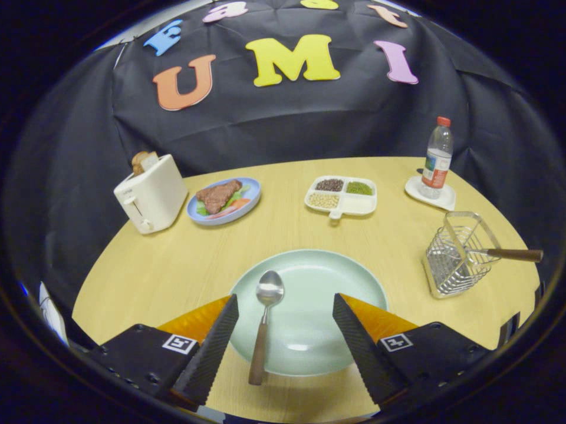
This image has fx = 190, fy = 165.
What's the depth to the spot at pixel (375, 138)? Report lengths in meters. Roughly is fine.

~0.72 meters

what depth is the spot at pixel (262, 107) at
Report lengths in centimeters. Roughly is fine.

~65 centimeters

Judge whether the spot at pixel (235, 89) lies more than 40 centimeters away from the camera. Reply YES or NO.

YES

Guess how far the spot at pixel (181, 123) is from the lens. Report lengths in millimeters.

~653 millimeters

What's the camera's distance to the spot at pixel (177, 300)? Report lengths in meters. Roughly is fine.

~0.24 meters

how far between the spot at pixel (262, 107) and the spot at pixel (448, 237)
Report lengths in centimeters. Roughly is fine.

~77 centimeters

